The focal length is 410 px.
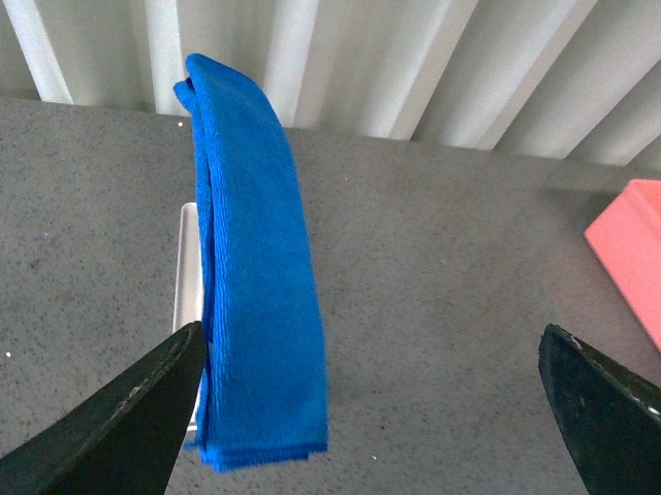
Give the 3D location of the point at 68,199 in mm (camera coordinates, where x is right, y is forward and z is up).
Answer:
(-283, 441, 59)

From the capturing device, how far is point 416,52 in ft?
1.741

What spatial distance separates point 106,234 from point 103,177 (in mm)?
85

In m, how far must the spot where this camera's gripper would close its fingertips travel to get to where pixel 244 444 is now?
0.149

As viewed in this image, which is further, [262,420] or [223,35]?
[223,35]

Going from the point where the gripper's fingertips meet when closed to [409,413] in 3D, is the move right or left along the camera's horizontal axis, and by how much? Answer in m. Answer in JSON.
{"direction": "right", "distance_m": 0.066}

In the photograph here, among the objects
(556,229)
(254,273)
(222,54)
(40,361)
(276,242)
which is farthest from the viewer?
(556,229)

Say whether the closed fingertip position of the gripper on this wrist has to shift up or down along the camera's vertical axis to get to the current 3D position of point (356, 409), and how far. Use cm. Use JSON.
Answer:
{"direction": "down", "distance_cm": 12.2}

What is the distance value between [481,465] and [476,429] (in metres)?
0.032

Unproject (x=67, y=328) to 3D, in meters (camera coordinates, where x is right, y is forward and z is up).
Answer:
(-0.232, 0.359, -0.066)

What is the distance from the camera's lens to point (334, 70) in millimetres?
556

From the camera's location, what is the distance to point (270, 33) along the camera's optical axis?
50.6 cm

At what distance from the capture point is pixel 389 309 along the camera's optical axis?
453 millimetres

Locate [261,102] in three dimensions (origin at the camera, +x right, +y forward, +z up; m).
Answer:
(-0.068, 0.406, 0.149)

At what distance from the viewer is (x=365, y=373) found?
40.1 cm

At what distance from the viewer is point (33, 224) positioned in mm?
413

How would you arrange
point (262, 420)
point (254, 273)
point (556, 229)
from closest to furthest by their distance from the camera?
point (262, 420) → point (254, 273) → point (556, 229)

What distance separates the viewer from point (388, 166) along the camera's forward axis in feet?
1.995

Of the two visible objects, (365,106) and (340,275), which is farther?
(365,106)

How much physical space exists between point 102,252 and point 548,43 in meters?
0.589

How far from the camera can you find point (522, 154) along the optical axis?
2.379ft

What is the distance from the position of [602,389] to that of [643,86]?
806 mm

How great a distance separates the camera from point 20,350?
0.341 m

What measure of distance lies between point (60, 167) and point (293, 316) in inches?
14.32

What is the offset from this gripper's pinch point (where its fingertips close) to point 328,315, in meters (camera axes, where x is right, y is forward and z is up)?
(-0.011, 0.329, -0.043)

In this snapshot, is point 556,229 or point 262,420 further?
point 556,229

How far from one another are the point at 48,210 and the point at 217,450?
0.357m
